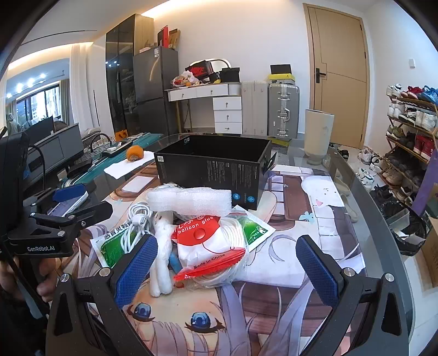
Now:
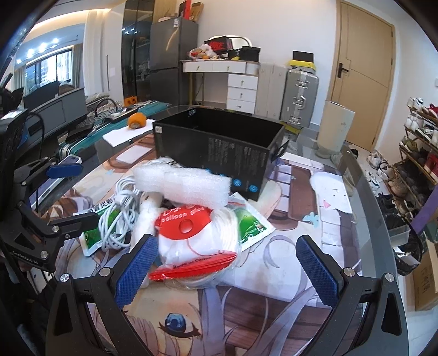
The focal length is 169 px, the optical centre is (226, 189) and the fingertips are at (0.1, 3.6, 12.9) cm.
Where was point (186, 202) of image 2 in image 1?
[197, 214]
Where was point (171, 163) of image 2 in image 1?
[176, 187]
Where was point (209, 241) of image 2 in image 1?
[221, 242]
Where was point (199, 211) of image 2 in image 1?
[209, 220]
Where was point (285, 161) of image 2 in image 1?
[277, 172]
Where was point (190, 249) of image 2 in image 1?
[206, 249]
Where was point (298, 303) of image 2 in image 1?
[306, 288]
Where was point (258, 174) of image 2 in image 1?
[252, 185]
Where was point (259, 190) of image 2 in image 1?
[256, 200]
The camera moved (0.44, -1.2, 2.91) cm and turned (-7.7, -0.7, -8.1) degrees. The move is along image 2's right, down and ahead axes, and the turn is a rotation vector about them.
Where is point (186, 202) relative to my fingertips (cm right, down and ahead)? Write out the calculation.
In image 1: (197, 214)
Lens distortion: small
Corrected for the turn = (197, 214) rotated by (7.7, 0.7, 8.1) degrees = (198, 187)
Shift in y = 187 - 202 = -15 px
Pixels from centre = 187 - 189 = -2 px
Depth = (focal length × move down - pixels from centre × move ahead) / shift = (169 × (-1.2) - (-2) × 2.91) / (-15) = (-202.8 - (-5.82)) / (-15) = -196.98 / (-15) = 13.1 cm
Right of the camera = (x - centre x) × depth / focal length = (186 - 226) × 13.1 / 169 = -3.1 cm
Down from the camera = (y - centre y) × depth / focal length = (202 - 189) × 13.1 / 169 = 1.0 cm
Offset = (right, down, depth) - fingertips = (-3.1, 1.0, 13.1) - (0.1, 3.6, 12.9) = (-3.2, -2.6, 0.2) cm
Between the fingers? no
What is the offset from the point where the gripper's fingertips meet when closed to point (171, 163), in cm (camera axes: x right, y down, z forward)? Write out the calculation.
In image 1: (176, 187)
Lens distortion: small
Corrected for the turn = (176, 187) rotated by (7.7, 0.7, 8.1) degrees = (180, 157)
Shift in x = 180 - 171 = 9 px, too small to triangulate
Estimated depth ≈ 22.2 cm
Right of the camera ≈ -7.6 cm
Down from the camera ≈ -3.7 cm
Offset = (right, down, depth) - fingertips = (-7.6, -3.7, 22.2) - (0.1, 3.6, 12.9) = (-7.7, -7.3, 9.3) cm
Between the fingers? no
